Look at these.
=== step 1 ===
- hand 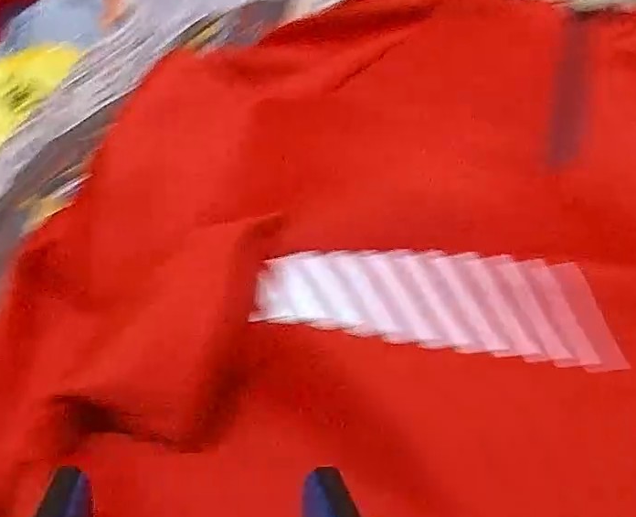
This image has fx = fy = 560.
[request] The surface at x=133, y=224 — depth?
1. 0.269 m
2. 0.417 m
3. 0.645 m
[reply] 1.
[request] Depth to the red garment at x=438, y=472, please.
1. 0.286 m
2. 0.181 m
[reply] 2.
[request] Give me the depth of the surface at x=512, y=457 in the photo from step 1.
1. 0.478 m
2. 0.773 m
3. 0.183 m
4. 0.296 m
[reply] 3.
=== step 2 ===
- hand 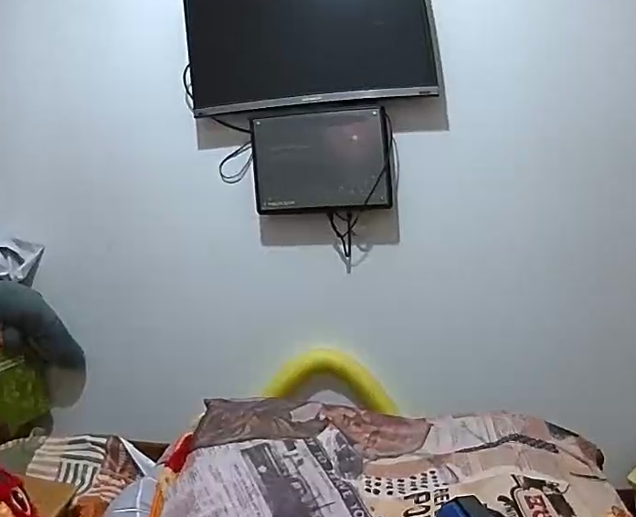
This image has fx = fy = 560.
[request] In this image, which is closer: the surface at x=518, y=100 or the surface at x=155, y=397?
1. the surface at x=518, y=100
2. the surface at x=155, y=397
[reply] 1.
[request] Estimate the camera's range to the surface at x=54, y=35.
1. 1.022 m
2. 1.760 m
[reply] 2.
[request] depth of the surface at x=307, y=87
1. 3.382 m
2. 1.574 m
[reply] 2.
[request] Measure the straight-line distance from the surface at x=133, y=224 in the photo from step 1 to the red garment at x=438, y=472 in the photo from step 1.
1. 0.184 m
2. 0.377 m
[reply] 1.
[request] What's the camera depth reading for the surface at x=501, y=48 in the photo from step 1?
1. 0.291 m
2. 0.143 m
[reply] 1.
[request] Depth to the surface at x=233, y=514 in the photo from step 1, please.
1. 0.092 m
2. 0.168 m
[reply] 2.
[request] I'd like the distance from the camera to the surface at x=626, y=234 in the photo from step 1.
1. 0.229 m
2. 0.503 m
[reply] 1.
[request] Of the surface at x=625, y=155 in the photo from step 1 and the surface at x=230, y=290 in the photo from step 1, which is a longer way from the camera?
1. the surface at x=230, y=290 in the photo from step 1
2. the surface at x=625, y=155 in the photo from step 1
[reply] 2.
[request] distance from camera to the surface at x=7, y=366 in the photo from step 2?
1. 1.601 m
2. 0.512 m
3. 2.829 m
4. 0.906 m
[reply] 1.
